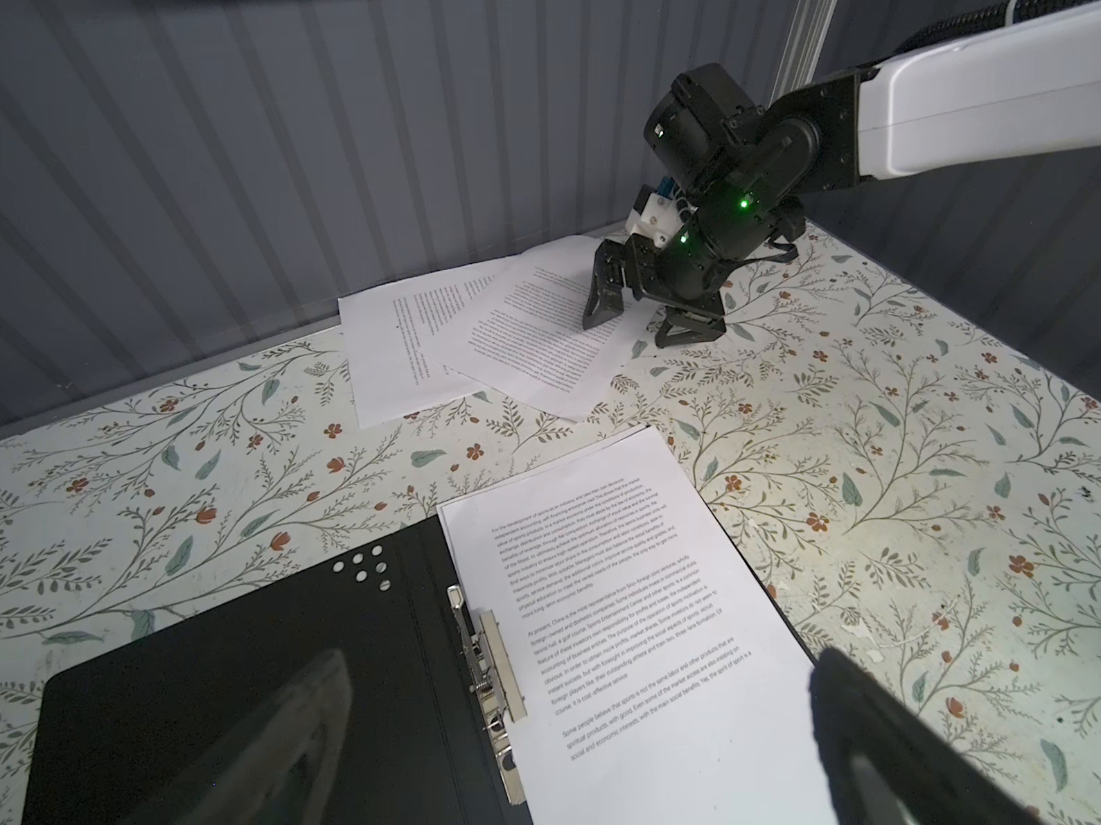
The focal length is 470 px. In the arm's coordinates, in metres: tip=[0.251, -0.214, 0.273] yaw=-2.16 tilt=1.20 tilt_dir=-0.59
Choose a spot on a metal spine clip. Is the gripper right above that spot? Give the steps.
Metal spine clip: pixel (488, 677)
Spot straight below the gripper: (571, 798)
Gap right in the picture ≈ -0.056 m
Gap up in the picture ≈ 0.062 m
Picture right, in the arm's axes = (cos(yaw), sin(yaw)) = (cos(-2.16), sin(-2.16)) = (-0.556, -0.831)
Picture up, in the arm's axes = (-sin(yaw), cos(yaw)) = (0.831, -0.556)
Move = gap right × picture right + gap up × picture up = -0.056 × (-0.556, -0.831) + 0.062 × (0.831, -0.556) = (0.083, 0.012) m
Goal = tip + move = (0.251, -0.214) + (0.083, 0.012) = (0.334, -0.202) m
Distance to move = √(0.083² + 0.012²) = 0.084 m
Lined up (within 0.02 m)? 0.084 ≥ 0.02, so no
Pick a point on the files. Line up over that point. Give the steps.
Files: pixel (630, 643)
Spot straight below the gripper: (571, 798)
Gap right in the picture ≈ 0.045 m
Gap up in the picture ≈ 0.084 m
Picture right, in the arm's axes = (cos(yaw), sin(yaw)) = (cos(-2.16), sin(-2.16)) = (-0.556, -0.831)
Picture up, in the arm's axes = (-sin(yaw), cos(yaw)) = (0.831, -0.556)
Move = gap right × picture right + gap up × picture up = 0.045 × (-0.556, -0.831) + 0.084 × (0.831, -0.556) = (0.045, -0.084) m
Goal = tip + move = (0.251, -0.214) + (0.045, -0.084) = (0.296, -0.298) m
Distance to move = √(0.045² + (-0.084)²) = 0.095 m
Lined up already (within 0.02 m)? 0.095 ≥ 0.02, so no
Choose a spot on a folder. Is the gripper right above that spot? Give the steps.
Folder: pixel (201, 643)
Spot straight below the gripper: (571, 798)
Gap right in the picture ≈ -0.266 m
Gap up in the picture ≈ 0.085 m
Picture right, in the arm's axes = (cos(yaw), sin(yaw)) = (cos(-2.16), sin(-2.16)) = (-0.556, -0.831)
Picture up, in the arm's axes = (-sin(yaw), cos(yaw)) = (0.831, -0.556)
Move = gap right × picture right + gap up × picture up = -0.266 × (-0.556, -0.831) + 0.085 × (0.831, -0.556) = (0.219, 0.174) m
Goal = tip + move = (0.251, -0.214) + (0.219, 0.174) = (0.470, -0.040) m
Distance to move = √(0.219² + 0.174²) = 0.280 m
Lined up (within 0.02 m)? 0.280 ≥ 0.02, so no
